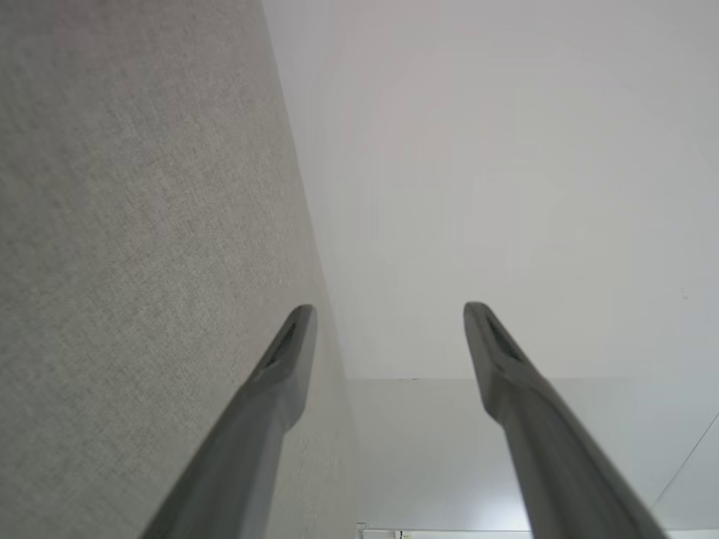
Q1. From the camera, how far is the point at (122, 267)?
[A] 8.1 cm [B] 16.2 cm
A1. [B]

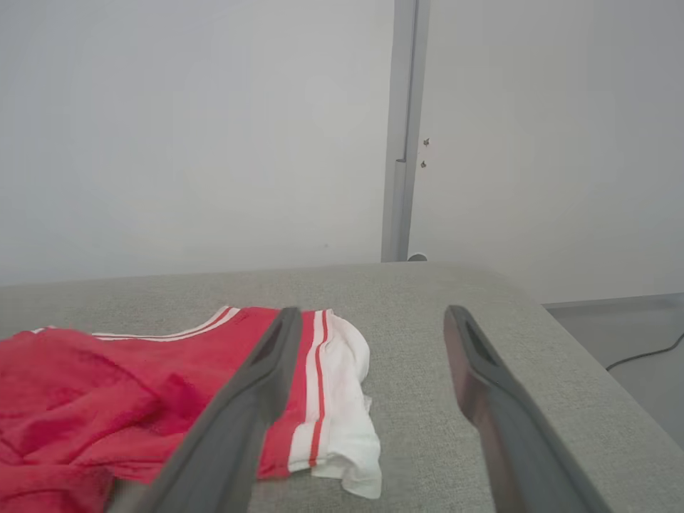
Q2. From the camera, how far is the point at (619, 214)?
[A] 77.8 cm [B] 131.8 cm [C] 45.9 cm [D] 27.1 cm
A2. [A]

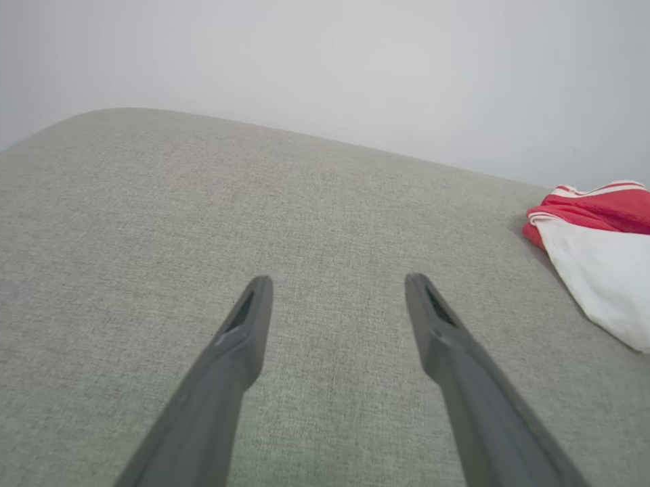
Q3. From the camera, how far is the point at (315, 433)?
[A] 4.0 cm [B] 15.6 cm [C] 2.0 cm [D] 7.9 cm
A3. [B]

